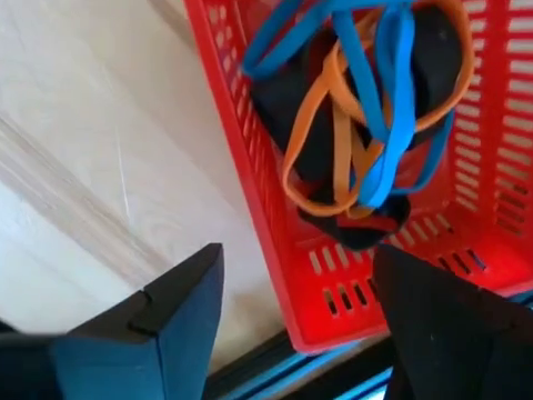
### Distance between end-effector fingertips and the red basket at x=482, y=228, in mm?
112 millimeters

